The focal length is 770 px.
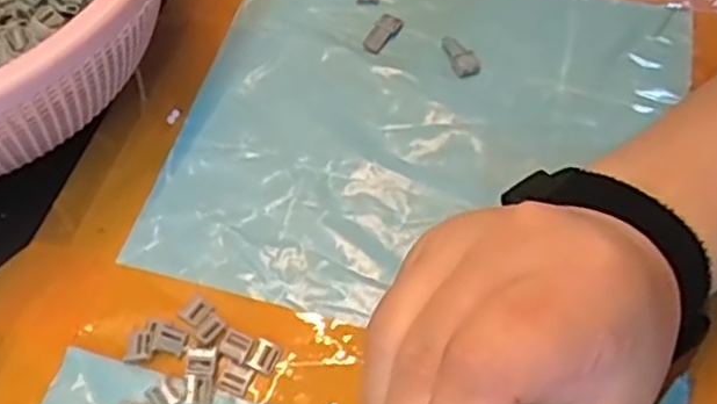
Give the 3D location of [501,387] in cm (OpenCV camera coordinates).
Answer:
(3.3, 4.3, 18.7)

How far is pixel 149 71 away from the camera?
39.7 cm

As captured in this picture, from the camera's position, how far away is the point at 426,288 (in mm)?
218

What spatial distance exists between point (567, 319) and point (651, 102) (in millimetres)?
240

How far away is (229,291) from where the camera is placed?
1.115 ft

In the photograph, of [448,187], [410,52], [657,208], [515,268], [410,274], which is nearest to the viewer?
[515,268]

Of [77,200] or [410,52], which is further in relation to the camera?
[410,52]

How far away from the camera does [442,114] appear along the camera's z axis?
0.388m

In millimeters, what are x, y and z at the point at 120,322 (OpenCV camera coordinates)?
(-102, 51, 327)

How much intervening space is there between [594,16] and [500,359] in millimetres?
291

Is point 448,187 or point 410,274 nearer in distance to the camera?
point 410,274

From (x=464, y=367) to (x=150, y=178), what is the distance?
22.4 cm

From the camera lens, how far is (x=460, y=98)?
15.51 inches

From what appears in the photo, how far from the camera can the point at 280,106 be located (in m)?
0.389

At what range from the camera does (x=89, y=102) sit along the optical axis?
34.1 centimetres

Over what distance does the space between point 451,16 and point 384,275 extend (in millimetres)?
156

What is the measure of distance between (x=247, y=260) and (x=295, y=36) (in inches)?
5.27

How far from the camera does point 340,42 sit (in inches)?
16.15

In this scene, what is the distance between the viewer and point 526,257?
20.4 centimetres

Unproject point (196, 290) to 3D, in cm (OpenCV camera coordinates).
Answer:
(-7.1, 3.8, 33.7)

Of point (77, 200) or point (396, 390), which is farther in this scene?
point (77, 200)

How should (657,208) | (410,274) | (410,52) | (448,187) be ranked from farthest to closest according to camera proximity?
1. (410,52)
2. (448,187)
3. (657,208)
4. (410,274)

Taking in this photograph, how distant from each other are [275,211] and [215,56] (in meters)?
0.100
